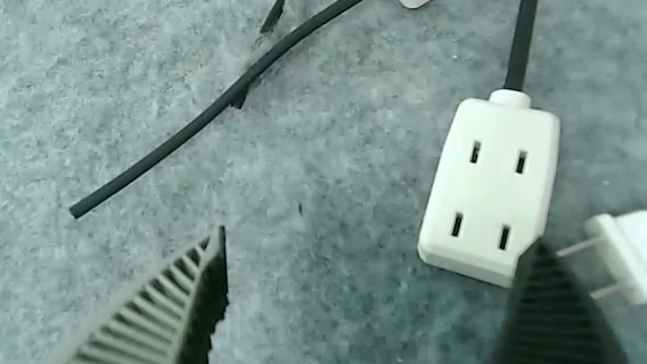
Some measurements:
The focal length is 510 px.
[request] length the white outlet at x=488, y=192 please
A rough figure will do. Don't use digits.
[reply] Six centimetres.
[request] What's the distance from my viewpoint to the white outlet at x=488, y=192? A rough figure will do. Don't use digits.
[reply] Fourteen centimetres.
